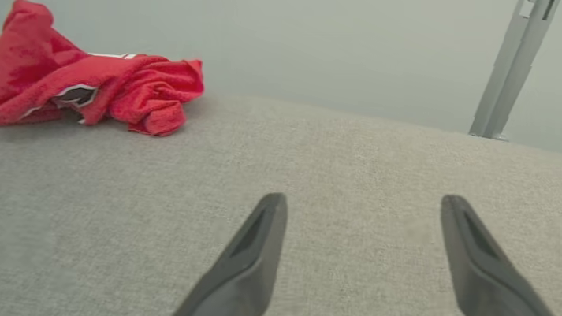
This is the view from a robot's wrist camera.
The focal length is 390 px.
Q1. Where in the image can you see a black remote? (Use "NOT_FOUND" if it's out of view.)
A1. NOT_FOUND

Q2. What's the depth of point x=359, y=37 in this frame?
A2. approx. 67.3 cm

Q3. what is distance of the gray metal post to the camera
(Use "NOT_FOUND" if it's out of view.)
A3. approx. 61.3 cm

